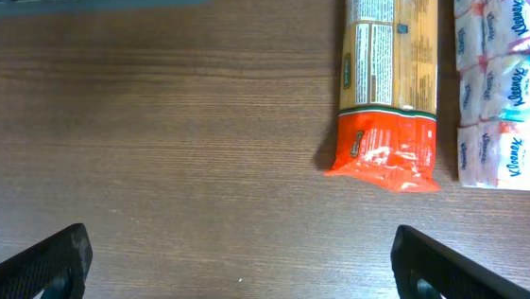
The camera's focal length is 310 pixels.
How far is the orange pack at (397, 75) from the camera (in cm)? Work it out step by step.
True size ≈ 8.0 cm
Opposite edges: (342, 75), (435, 75)
Apparent size = 435 - 342 = 93 px
Depth = focal length · true size / apparent size = 310 · 8.0 / 93 = 26.7 cm
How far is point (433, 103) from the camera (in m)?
0.27
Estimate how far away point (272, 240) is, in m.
0.29
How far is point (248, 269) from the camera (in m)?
0.29
